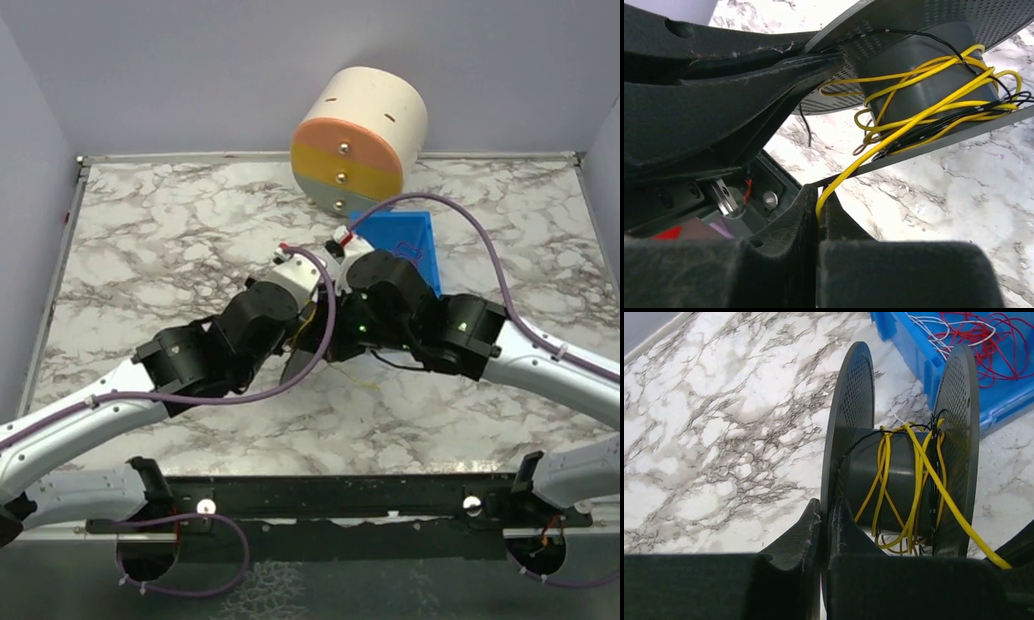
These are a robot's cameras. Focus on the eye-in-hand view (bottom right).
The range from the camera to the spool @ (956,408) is 13.6 cm.
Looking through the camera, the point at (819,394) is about 43.0 cm away.
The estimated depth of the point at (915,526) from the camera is 16.9 cm.
